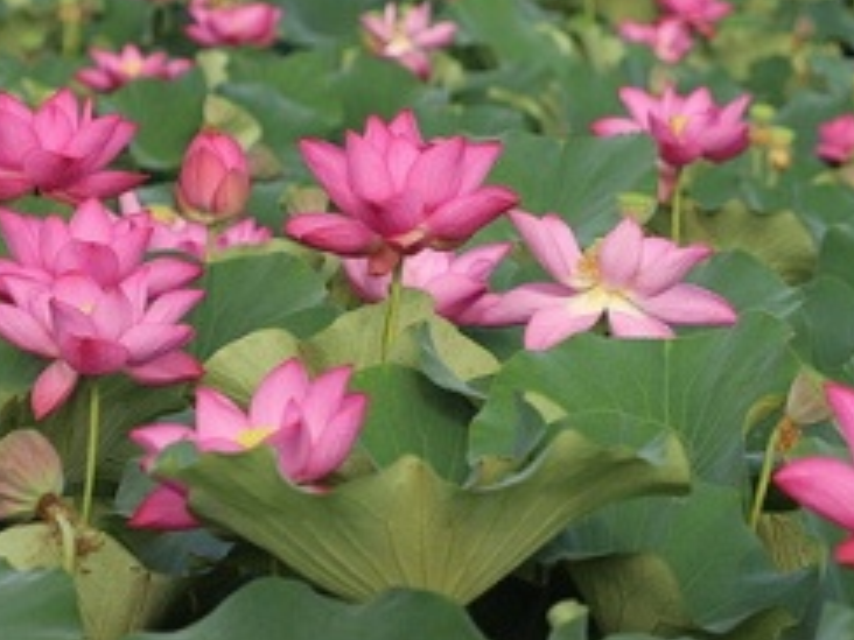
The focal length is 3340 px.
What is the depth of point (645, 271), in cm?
287.3
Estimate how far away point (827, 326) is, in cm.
325.8
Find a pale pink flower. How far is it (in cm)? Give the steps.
Location: (607, 285)
Edges: (488, 299), (736, 313)
Apparent size = sqrt((736 - 488)^2 + (313 - 299)^2) = 248 px
Physical size: about 21.4 cm
Depth = focal length * physical size / apparent size = 3340 * 21.4 / 248 = 288.2 cm
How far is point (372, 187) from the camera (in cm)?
270.9
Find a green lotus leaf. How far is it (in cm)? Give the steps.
Location: (428, 508)
Edges: (197, 515), (687, 480)
Apparent size = sqrt((687 - 197)^2 + (515 - 480)^2) = 491 px
Physical size: about 33.3 cm
Depth = focal length * physical size / apparent size = 3340 * 33.3 / 491 = 226.5 cm
